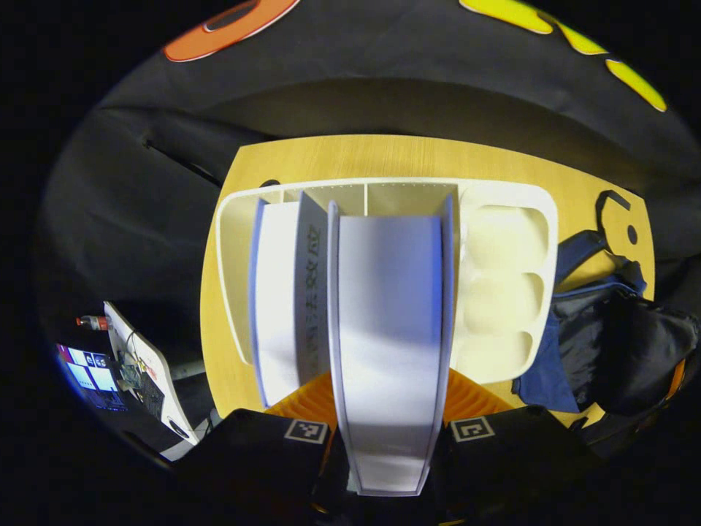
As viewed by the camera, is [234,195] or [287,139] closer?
[234,195]

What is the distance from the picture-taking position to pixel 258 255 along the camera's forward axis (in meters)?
0.132

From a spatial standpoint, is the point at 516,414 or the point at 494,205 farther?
the point at 494,205

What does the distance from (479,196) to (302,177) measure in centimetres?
31.8

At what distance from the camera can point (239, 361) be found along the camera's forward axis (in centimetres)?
36.5

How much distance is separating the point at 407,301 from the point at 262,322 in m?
0.091

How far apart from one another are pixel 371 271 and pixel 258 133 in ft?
1.653

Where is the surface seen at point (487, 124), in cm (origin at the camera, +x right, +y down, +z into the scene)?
(21.1, -26.4, 26.6)

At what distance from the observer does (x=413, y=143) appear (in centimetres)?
35.5

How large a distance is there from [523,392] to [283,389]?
0.379 metres

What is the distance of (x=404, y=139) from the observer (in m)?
0.360

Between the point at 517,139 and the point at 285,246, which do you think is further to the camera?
the point at 517,139

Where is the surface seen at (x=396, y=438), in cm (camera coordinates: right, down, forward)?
(1.6, 8.6, 7.1)

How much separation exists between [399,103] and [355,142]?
12.4cm

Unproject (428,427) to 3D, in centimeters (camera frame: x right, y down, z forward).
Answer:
(2.8, 7.7, 6.9)

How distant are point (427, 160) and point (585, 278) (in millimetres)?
373

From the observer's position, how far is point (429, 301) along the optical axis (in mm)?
76

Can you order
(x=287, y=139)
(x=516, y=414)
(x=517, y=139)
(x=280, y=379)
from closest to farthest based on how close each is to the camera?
1. (x=516, y=414)
2. (x=280, y=379)
3. (x=517, y=139)
4. (x=287, y=139)

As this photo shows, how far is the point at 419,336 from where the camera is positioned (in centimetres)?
7.5

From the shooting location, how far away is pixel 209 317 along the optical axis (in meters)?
0.386

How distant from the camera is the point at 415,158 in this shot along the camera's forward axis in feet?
1.148

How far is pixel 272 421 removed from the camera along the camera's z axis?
0.224ft

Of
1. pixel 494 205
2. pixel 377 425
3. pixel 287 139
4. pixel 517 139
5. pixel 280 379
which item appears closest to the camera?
pixel 377 425
